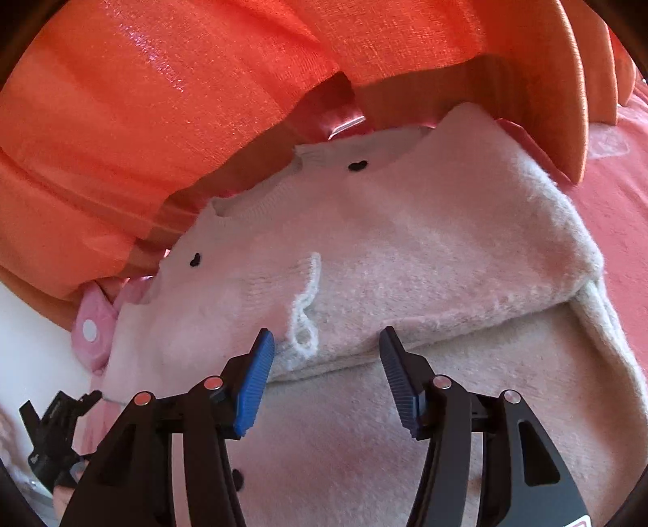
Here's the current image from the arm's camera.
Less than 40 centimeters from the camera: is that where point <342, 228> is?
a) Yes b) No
a
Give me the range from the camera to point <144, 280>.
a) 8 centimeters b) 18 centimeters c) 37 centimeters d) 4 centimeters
c
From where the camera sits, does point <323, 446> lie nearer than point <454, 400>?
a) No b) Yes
a
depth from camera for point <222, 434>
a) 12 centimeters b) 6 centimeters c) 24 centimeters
b
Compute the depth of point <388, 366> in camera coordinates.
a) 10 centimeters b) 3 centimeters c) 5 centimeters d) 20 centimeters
a
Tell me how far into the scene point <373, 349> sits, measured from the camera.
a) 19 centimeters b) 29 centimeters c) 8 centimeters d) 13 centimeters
d
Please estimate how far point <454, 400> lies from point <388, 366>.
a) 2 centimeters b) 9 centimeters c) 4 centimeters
c
